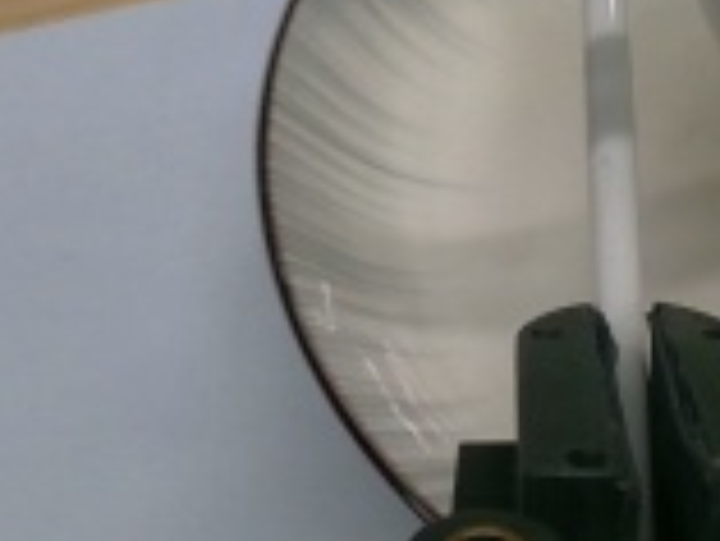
The depth of the thin pale utensil handle at (607, 130) is 0.13 m.
The z-distance from the camera to the white plate at (465, 176) is 0.16 m.
The spot at pixel (194, 121) appears at a camera distance of 0.19 m.
The distance between the lens and the spot at pixel (227, 16) is 0.21 m.
In camera coordinates, the spot at pixel (667, 497) has a depth of 0.08 m.
Along the camera's viewing axis, the spot at pixel (570, 149) is 0.16 m out.
The Euclidean distance from the white plate at (465, 176) to the thin pale utensil handle at (607, 130) measures 0.03 m.
Between the spot at pixel (194, 121) and the spot at pixel (570, 149), the distance is 0.07 m.
